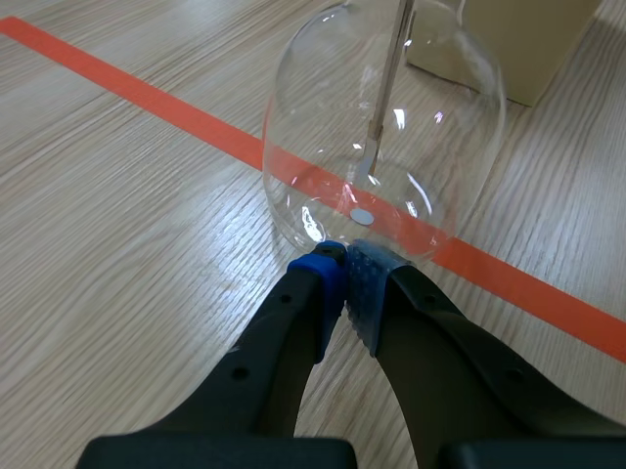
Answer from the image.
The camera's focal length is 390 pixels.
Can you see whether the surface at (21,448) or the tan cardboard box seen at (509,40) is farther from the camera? It would be the tan cardboard box seen at (509,40).
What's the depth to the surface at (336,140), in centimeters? 21.2 cm or so.
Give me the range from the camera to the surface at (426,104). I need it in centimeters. Roughly 24.8 cm.
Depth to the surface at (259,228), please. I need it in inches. Somewhere near 7.4 in.
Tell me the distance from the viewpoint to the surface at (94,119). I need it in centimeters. Approximately 22.6 cm.
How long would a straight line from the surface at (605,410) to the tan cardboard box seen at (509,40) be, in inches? About 8.2 in, straight-line.
